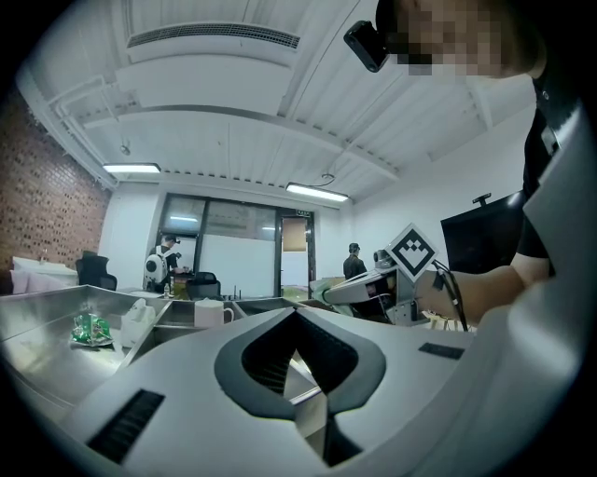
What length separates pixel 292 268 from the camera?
305.9cm

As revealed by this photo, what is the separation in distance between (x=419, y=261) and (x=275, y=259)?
9.526 feet

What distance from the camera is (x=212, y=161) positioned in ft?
6.559

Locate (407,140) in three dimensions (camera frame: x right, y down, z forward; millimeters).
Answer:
(1623, -1481, 1551)

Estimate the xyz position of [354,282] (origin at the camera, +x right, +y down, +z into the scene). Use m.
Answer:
(0.085, 0.068, 0.201)

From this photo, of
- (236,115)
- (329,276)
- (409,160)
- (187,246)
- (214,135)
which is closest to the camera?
(236,115)

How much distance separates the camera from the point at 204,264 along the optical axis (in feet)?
7.752

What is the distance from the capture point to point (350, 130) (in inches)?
63.81

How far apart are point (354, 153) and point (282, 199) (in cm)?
178.4

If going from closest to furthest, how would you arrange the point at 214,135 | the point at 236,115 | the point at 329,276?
the point at 236,115 < the point at 214,135 < the point at 329,276

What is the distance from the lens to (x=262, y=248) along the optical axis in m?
2.898

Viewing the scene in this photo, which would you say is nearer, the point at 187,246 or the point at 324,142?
the point at 324,142

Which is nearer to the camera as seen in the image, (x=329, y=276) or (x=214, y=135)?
(x=214, y=135)

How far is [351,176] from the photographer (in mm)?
2527

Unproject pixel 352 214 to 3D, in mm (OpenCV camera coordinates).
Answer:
(1325, -591, 3380)

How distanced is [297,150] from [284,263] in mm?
2186

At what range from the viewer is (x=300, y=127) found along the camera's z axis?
1.510m

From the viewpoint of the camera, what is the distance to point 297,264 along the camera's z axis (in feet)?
10.277

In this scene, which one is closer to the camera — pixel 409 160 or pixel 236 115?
pixel 236 115

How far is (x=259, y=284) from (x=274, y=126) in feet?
8.763

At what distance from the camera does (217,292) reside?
1.757 metres

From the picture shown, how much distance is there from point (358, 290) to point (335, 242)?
329.4cm

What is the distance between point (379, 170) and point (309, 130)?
1.370 metres
